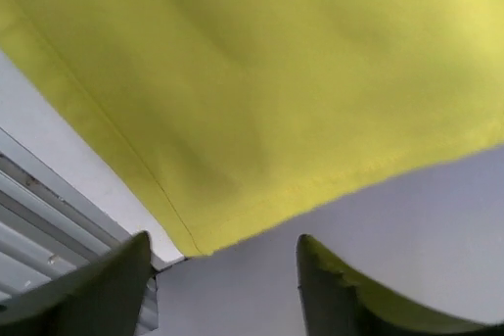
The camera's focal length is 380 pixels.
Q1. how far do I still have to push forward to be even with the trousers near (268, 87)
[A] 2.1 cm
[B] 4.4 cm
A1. B

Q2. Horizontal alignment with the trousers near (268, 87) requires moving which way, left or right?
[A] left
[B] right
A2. B

